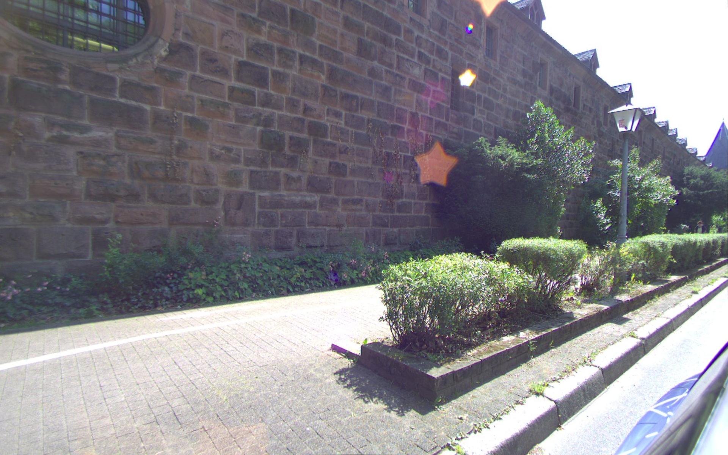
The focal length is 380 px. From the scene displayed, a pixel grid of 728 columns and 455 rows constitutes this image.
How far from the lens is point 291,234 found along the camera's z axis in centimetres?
811

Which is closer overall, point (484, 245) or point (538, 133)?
point (538, 133)

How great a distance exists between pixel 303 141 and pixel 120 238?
13.3 feet

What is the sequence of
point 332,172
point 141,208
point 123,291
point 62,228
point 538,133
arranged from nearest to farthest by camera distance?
point 123,291 < point 62,228 < point 141,208 < point 332,172 < point 538,133

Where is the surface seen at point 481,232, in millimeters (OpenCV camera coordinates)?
(3570, 275, 11000)

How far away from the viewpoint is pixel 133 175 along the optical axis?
20.1 feet

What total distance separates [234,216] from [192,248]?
1447 mm

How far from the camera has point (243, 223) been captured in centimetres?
740

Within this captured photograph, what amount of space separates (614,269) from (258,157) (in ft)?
23.6

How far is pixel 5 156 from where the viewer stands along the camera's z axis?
203 inches

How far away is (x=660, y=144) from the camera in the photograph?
30.3 meters

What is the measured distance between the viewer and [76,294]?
5418 millimetres

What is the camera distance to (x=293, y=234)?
816 cm

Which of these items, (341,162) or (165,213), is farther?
(341,162)

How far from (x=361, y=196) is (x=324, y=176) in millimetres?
1262

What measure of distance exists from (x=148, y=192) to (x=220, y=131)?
165cm

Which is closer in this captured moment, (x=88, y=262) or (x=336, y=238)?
(x=88, y=262)

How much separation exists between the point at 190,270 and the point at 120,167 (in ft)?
6.34

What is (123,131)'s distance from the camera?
6044 millimetres

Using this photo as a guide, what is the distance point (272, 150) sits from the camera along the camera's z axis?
25.5ft

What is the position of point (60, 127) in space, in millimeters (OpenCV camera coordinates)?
(-4371, -1344, 5498)

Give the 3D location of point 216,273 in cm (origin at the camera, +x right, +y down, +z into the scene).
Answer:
(-226, 78, 598)

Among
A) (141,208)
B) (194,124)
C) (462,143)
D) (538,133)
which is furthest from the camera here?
(538,133)
